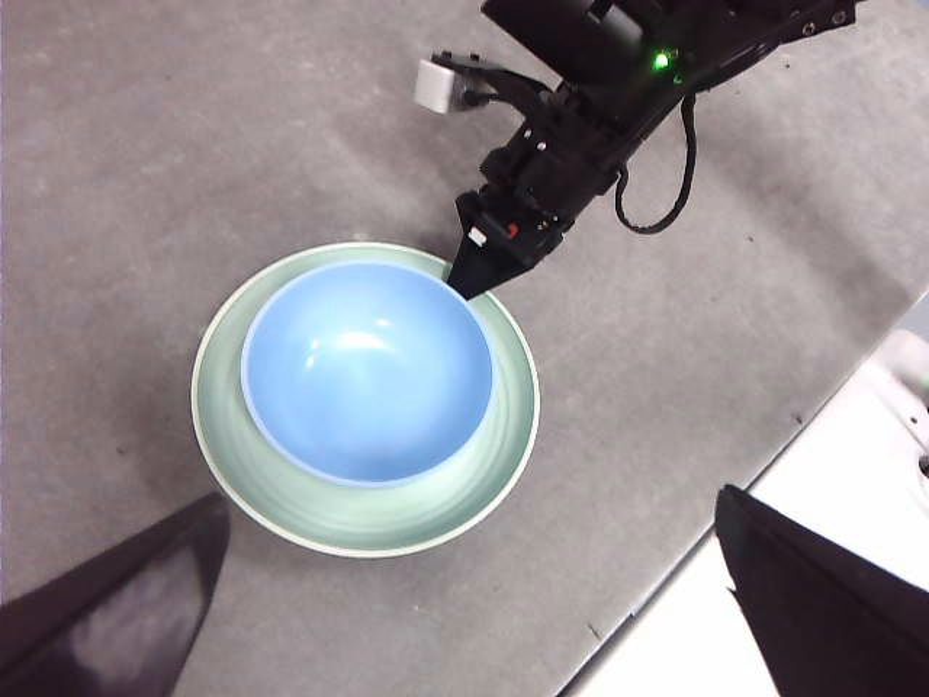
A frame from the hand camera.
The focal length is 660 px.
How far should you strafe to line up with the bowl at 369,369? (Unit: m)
Left: 0.066 m.
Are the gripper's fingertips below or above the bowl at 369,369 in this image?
Below.
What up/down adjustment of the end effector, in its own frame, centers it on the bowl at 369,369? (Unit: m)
Down: 0.082 m.
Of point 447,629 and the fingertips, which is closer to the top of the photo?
The fingertips.
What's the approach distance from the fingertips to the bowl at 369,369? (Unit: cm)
26.8 cm.
